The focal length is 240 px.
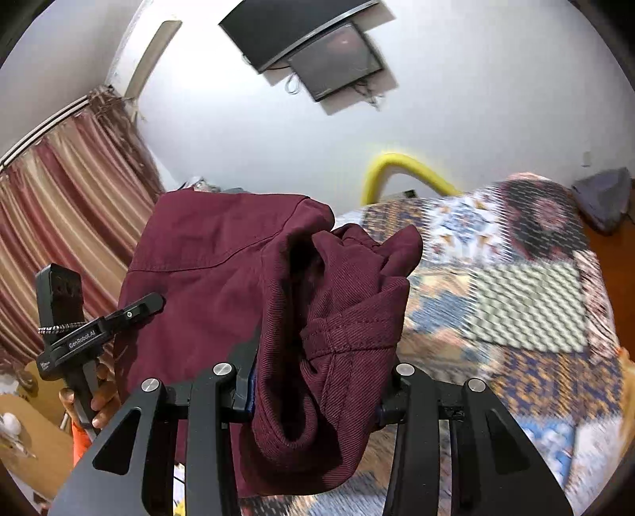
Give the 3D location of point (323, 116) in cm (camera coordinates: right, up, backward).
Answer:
(7.6, 77.4, -113.7)

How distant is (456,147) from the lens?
0.984m

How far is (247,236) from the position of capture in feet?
0.670

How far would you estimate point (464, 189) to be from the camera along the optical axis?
1.130 meters

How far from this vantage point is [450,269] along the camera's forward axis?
18.02 inches

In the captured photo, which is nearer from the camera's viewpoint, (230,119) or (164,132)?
(230,119)

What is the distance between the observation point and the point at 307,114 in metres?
1.151

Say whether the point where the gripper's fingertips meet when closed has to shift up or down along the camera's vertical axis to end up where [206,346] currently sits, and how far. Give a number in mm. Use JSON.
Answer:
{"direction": "down", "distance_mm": 24}

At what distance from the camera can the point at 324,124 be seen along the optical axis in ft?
3.830

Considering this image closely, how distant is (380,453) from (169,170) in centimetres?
233.2

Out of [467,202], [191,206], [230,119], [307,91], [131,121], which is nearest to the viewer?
[191,206]

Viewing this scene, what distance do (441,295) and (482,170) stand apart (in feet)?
3.390

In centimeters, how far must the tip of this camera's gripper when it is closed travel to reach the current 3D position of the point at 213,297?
9.0

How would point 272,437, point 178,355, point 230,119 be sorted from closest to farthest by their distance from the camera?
point 272,437 < point 178,355 < point 230,119

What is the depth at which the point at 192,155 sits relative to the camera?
161.3cm

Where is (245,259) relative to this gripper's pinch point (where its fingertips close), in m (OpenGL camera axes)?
(-0.051, 0.039, -0.059)

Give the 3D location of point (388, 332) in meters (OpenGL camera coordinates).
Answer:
(0.028, -0.025, -0.083)

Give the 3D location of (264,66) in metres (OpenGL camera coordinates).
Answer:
(-0.225, 0.997, -0.933)

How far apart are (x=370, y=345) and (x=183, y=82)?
185.2 cm

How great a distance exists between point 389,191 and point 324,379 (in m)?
1.379

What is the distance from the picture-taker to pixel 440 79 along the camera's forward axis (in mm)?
762

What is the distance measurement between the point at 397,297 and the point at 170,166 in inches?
89.01

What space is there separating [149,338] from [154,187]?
2.022 metres

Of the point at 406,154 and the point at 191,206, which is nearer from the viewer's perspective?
the point at 191,206

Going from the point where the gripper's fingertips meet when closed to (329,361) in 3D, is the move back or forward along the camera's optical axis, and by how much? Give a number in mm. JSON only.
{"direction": "back", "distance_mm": 47}

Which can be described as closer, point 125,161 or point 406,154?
point 406,154

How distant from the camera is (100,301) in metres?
1.181
